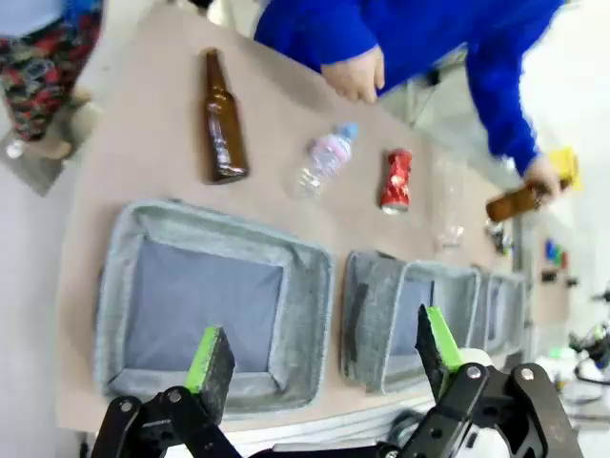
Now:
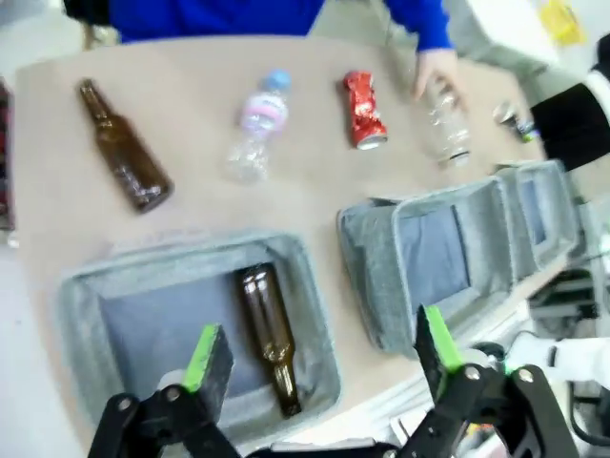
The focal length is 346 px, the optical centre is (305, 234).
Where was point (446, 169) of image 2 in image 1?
[438, 253]
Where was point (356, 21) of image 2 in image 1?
[391, 97]
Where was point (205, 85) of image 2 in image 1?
[292, 105]
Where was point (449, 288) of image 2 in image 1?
[409, 348]
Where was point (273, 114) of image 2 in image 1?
[341, 155]
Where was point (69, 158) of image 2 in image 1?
[164, 107]
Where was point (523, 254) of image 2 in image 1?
[474, 342]
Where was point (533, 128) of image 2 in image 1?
[512, 246]
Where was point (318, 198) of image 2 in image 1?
[342, 235]
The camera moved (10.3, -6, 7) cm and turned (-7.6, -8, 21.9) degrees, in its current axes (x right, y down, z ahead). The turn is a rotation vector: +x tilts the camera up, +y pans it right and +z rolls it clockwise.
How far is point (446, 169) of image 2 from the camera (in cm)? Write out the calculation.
In image 1: (438, 253)
Lens distortion: too large to triangulate
Depth by eye ≈ 62.1 cm
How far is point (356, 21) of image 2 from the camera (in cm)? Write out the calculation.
In image 1: (391, 97)
Lens distortion: too large to triangulate
Depth by eye ≈ 195.9 cm
